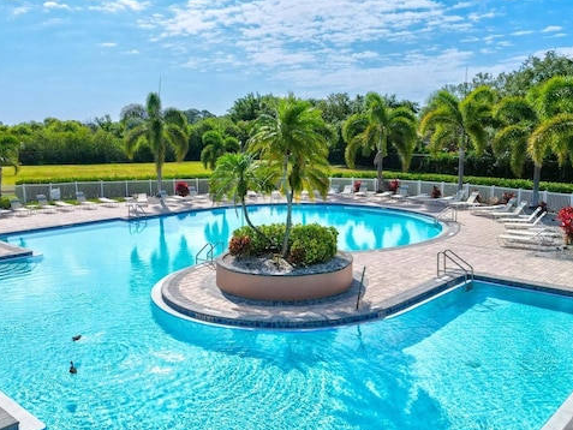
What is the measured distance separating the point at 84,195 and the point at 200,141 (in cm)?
2967

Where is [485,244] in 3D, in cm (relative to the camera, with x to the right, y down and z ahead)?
(689, 103, 1879)

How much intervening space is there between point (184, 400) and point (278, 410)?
153 cm

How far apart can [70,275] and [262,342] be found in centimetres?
799

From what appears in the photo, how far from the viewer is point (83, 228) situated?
23.5m

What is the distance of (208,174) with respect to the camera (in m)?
37.9

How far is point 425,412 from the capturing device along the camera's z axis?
8.25 m

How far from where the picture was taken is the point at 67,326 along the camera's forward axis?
11755 millimetres

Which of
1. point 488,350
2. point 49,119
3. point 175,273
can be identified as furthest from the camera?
point 49,119

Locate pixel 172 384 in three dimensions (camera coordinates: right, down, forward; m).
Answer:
(-1.96, 2.91, 9.02)

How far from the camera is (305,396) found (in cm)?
868

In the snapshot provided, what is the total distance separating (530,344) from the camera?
1085 centimetres

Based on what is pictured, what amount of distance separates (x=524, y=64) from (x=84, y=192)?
105ft

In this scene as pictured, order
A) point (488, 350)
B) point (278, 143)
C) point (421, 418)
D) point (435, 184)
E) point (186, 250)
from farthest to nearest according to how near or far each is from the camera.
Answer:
point (435, 184) > point (186, 250) > point (278, 143) > point (488, 350) > point (421, 418)

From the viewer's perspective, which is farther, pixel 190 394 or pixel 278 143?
pixel 278 143

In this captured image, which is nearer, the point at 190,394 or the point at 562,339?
the point at 190,394

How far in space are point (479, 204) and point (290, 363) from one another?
19299 mm

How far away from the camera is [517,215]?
22.6 metres

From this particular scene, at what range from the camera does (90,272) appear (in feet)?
53.4

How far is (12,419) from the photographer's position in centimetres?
722

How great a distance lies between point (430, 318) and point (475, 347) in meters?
1.58

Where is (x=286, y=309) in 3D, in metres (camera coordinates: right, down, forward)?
(-0.01, 2.16, 12.17)

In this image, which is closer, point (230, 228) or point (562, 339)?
point (562, 339)
